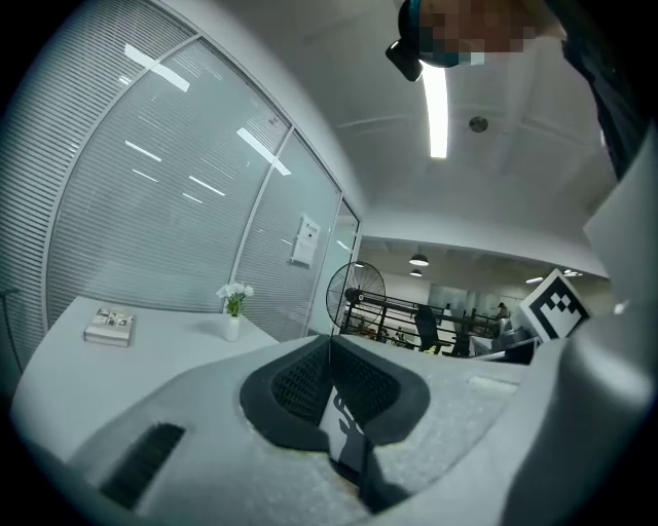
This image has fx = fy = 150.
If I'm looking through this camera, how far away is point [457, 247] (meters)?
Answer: About 2.10 metres from the camera.
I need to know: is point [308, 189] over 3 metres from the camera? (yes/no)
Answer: No.
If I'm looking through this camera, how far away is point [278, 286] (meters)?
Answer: Roughly 1.37 metres.
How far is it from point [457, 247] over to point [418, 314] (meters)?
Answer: Straight line: 1.26 metres.
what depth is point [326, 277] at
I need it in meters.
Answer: The camera is 2.13 metres from point [326, 277].
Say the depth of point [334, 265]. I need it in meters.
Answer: The camera is 2.31 metres from point [334, 265].
